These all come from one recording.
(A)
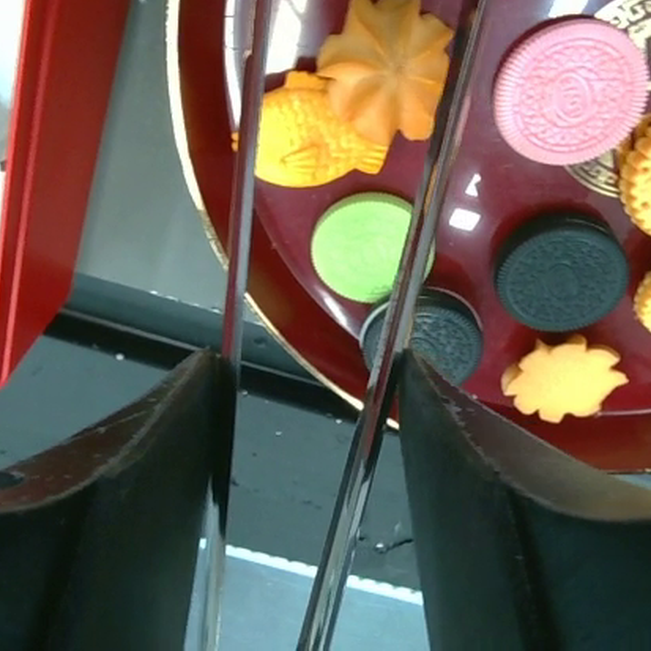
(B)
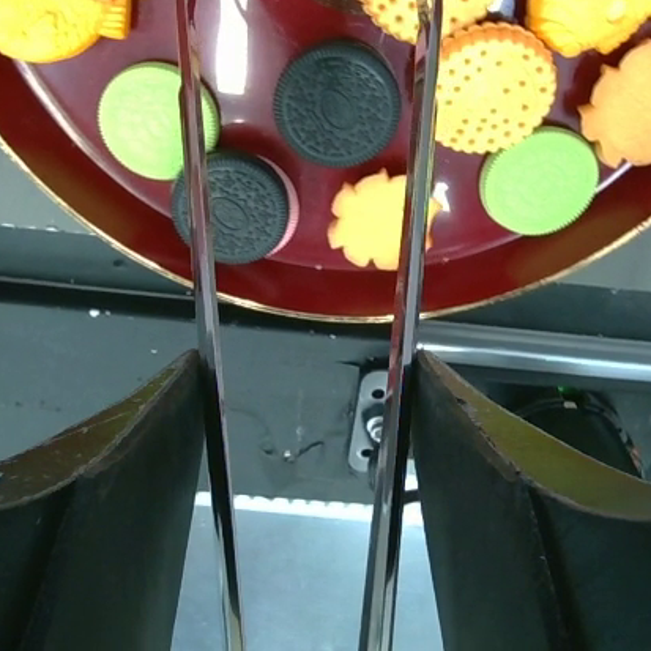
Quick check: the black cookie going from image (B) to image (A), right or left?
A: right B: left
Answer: A
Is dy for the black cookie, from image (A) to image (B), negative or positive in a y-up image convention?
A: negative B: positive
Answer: B
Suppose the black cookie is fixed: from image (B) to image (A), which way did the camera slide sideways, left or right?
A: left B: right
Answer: A
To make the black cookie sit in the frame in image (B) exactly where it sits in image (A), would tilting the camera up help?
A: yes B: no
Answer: A
